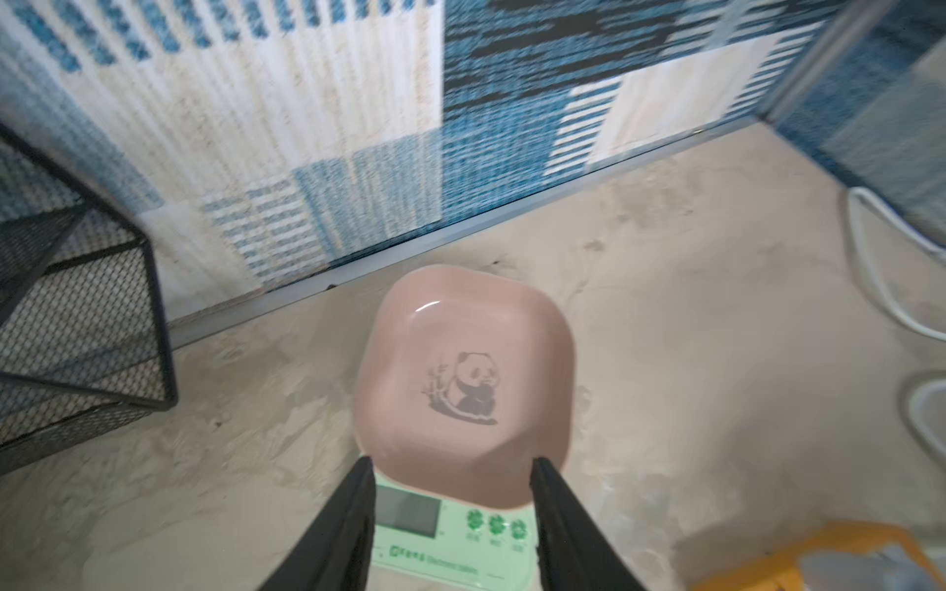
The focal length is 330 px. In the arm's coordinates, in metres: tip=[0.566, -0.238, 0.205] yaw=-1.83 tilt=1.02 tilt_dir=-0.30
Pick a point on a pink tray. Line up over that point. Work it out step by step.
Pink tray: pixel (464, 386)
Going straight down, the gripper lands at: (445, 489)
Gap right in the image ≈ 0.015 m
Gap up in the image ≈ 0.065 m
Image right, in the arm's axes = (cos(yaw), sin(yaw)) = (cos(-1.83), sin(-1.83)) = (-0.256, -0.967)
Image up, in the arm's axes = (-sin(yaw), cos(yaw)) = (0.967, -0.256)
Move = gap right × image right + gap up × image up = 0.015 × (-0.256, -0.967) + 0.065 × (0.967, -0.256) = (0.059, -0.031) m
Goal = tip + move = (0.566, -0.238) + (0.059, -0.031) = (0.625, -0.269) m
Distance to move = √(0.059² + (-0.031)²) = 0.067 m
Already lined up (within 0.02 m)? 0.067 ≥ 0.02, so no
